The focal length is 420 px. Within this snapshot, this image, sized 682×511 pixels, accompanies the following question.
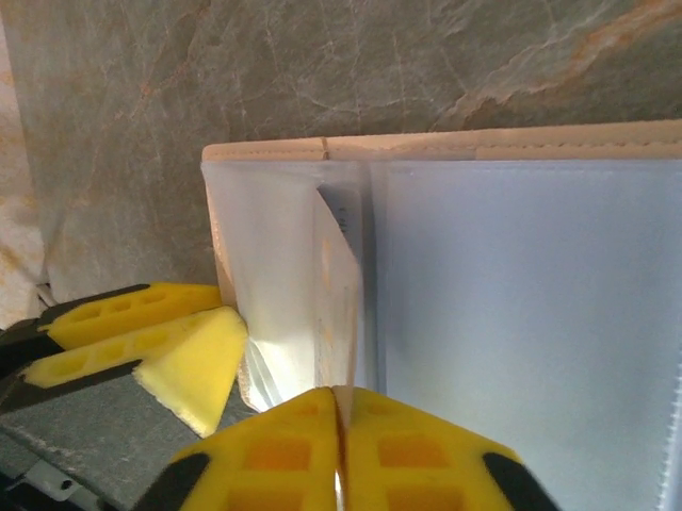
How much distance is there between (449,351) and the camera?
9.6cm

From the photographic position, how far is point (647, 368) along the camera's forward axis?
0.067m

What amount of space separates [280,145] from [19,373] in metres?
0.103

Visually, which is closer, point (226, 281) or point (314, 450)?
point (314, 450)

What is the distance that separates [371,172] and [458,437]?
2.48 inches

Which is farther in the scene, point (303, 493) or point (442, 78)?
point (442, 78)

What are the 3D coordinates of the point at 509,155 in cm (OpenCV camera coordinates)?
(3.2, -1.8, 8.0)

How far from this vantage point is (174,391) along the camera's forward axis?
12.1cm

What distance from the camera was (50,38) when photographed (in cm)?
29.5

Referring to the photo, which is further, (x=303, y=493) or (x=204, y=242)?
(x=204, y=242)

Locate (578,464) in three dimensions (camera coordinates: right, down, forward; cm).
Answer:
(4.4, 4.1, 7.8)

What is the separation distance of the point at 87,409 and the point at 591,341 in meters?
0.123

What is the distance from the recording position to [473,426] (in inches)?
3.75

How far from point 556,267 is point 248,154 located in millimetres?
105

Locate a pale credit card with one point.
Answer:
(338,289)

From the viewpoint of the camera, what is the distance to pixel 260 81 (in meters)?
0.134

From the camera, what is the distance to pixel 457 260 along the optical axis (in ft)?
0.294

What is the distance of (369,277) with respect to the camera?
0.110 m
